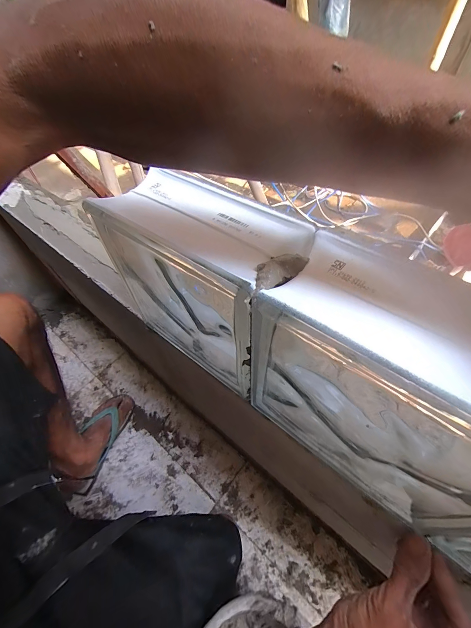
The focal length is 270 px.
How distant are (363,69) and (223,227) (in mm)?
134

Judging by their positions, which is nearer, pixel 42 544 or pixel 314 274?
pixel 314 274

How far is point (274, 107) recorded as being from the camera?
11.2cm

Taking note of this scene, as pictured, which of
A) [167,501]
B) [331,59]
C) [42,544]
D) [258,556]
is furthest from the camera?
[167,501]

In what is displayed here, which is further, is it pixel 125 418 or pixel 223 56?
pixel 125 418

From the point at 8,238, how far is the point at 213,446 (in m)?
0.805

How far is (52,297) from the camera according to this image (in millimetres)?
995

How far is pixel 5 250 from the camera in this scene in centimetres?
77.9

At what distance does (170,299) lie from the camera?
0.272 m

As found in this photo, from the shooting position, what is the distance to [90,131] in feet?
0.465

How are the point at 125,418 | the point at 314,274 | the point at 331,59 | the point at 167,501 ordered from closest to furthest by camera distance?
the point at 331,59, the point at 314,274, the point at 167,501, the point at 125,418

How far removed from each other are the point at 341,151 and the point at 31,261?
3.298 ft

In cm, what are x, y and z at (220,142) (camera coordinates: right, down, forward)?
(-0.8, -8.9, 14.0)

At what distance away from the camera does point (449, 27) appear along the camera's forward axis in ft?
4.276

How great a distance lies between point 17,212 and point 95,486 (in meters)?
0.654

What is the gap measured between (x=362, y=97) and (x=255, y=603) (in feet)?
2.035

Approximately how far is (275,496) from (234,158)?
71.0cm

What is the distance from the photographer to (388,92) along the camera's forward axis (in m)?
0.099

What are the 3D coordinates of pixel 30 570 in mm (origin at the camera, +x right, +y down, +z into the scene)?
(-259, 324, 342)

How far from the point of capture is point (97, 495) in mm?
650

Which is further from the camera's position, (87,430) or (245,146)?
(87,430)

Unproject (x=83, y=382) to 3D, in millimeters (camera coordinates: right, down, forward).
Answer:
(-463, 209, 826)

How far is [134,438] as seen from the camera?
72.5cm
